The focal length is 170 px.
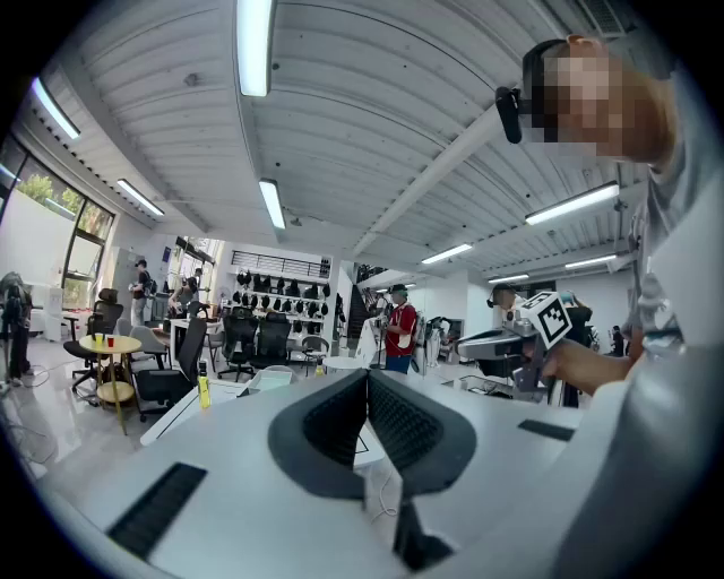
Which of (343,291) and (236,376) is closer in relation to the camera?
(236,376)

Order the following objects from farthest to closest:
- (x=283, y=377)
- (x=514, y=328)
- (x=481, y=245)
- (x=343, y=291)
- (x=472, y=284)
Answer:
(x=343, y=291) > (x=472, y=284) > (x=481, y=245) > (x=283, y=377) > (x=514, y=328)

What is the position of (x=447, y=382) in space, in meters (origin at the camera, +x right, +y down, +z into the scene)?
(0.760, 0.860, 1.359)

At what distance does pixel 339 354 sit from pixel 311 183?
3505 millimetres

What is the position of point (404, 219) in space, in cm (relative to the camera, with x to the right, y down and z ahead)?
(68.5, -117.9, 275.3)

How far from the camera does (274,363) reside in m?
2.095

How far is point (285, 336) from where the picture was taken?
2.555m

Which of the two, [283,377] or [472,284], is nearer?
[283,377]

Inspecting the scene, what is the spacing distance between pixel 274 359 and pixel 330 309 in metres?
1.831

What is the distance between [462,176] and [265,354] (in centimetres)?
365.8

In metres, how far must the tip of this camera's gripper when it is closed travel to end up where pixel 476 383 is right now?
1.757

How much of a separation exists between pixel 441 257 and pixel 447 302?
90.89 inches

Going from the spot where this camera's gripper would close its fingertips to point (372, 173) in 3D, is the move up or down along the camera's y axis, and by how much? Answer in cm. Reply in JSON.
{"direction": "up", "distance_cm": 144.3}

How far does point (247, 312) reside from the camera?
7.070ft

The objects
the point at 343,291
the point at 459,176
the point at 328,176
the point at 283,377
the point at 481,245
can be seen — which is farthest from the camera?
the point at 343,291

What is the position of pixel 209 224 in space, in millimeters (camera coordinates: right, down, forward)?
(-3648, -1530, 3086)

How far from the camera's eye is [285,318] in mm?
2662

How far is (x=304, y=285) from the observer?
3644 millimetres

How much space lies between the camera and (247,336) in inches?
83.56

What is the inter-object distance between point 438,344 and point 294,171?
424.0 cm

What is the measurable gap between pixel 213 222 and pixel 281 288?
2.321 metres

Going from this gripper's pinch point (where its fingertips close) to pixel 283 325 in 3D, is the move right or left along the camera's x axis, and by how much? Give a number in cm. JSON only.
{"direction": "left", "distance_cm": 131.7}

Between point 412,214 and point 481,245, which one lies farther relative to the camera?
point 481,245

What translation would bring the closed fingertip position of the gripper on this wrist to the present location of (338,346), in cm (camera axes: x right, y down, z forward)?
(-63.7, 138.0, 398.0)

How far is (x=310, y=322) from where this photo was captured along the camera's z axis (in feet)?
11.279

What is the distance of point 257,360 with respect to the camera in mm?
2087

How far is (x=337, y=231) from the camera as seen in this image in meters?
3.409
